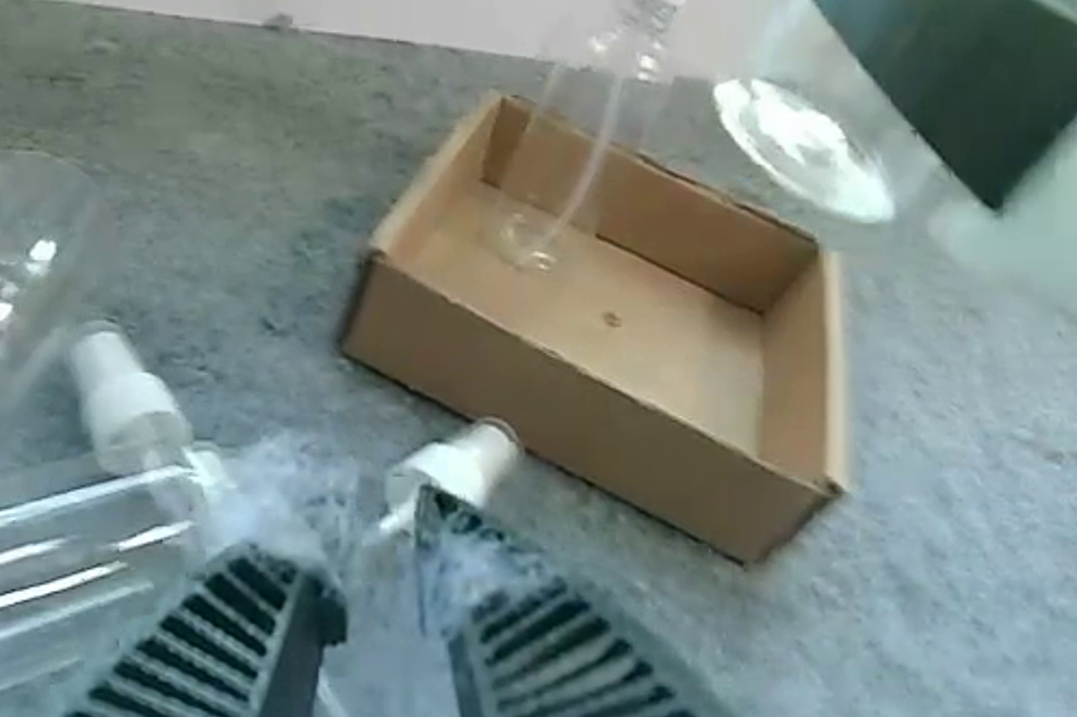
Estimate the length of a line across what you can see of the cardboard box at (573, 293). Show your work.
Physical size ≈ 15.6 cm
Opposite edges: (400, 203), (845, 435)
Size in the image = √((845 − 400)² + (435 − 203)²) = 502 px
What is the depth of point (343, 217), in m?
0.38
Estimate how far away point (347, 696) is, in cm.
23.1
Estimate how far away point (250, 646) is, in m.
0.10
